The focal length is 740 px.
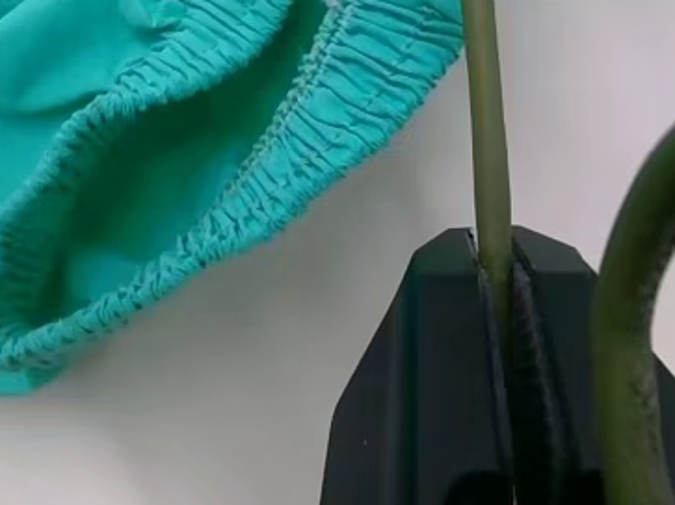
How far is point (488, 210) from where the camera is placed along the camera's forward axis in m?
0.083

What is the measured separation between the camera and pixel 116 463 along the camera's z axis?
0.176m

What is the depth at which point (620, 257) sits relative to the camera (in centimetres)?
5.4

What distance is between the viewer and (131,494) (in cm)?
17.7

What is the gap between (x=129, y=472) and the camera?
0.578 feet

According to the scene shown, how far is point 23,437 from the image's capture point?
17.6 centimetres

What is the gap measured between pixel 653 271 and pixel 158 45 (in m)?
0.105

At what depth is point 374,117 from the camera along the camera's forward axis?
100 mm

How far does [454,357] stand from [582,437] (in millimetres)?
13

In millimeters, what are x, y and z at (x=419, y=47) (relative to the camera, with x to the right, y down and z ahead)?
(11, -28, 98)

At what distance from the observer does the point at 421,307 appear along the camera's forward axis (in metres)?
0.072

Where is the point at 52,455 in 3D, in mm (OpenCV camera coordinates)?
(-64, 45, 176)

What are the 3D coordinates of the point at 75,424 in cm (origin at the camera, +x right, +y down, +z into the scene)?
(-5.8, 3.8, 17.5)

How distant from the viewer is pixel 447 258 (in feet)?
0.259
